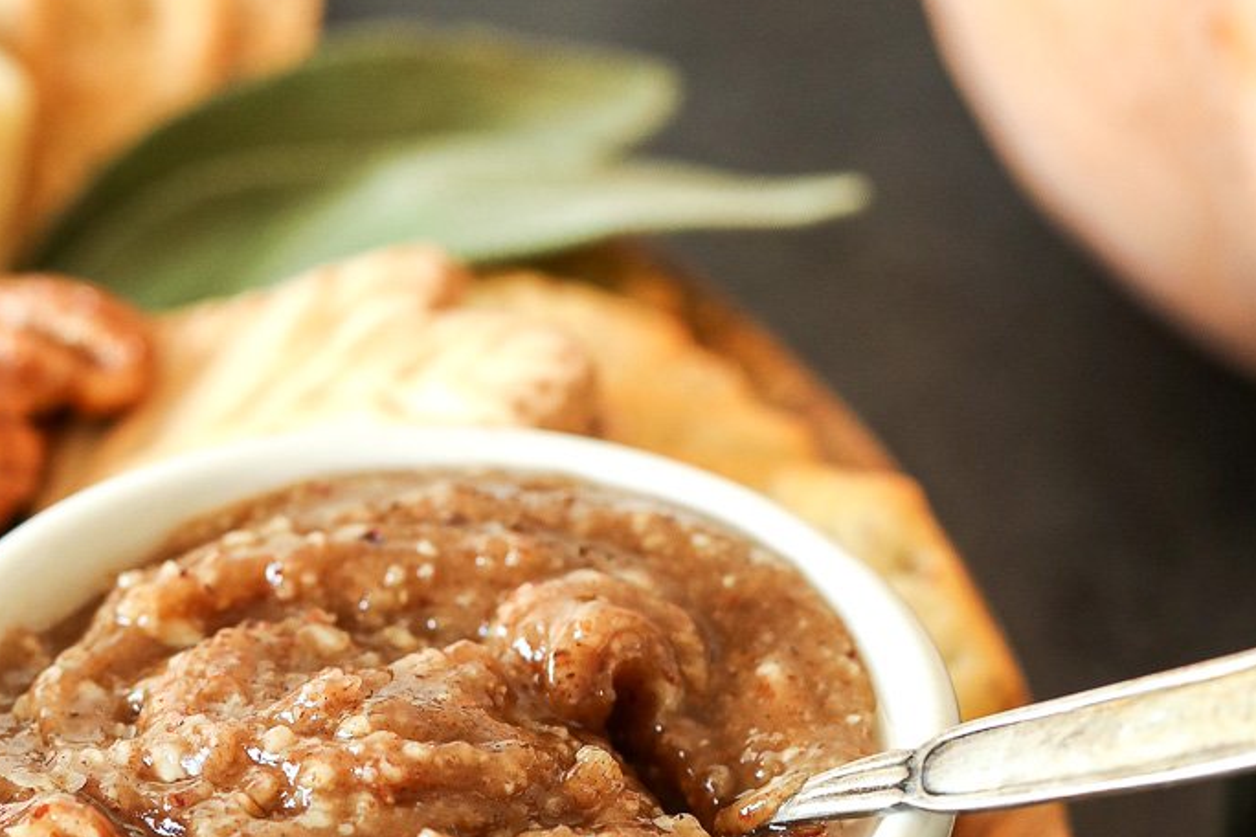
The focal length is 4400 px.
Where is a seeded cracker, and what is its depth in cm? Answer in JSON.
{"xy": [351, 360], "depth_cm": 43.2}
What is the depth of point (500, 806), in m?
0.35
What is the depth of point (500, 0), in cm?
61.9
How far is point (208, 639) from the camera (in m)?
0.36
